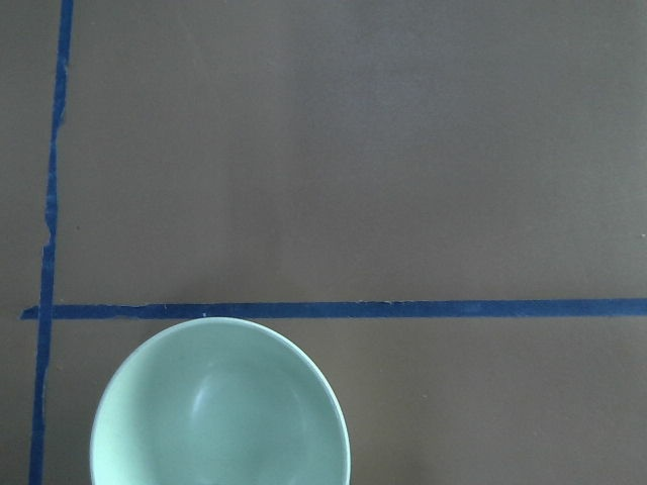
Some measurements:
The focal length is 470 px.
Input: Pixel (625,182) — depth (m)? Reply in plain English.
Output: From where the picture was taken, pixel (625,182) is about 0.279 m away.
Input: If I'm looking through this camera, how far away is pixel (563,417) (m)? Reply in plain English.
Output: The z-distance from the camera to pixel (563,417) is 0.270 m.
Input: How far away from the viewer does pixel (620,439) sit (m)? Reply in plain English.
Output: The range from the camera to pixel (620,439) is 0.265 m.
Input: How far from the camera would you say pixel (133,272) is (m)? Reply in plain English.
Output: Looking through the camera, pixel (133,272) is about 0.315 m away.
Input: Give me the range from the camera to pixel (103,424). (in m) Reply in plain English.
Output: The range from the camera to pixel (103,424) is 0.253 m.
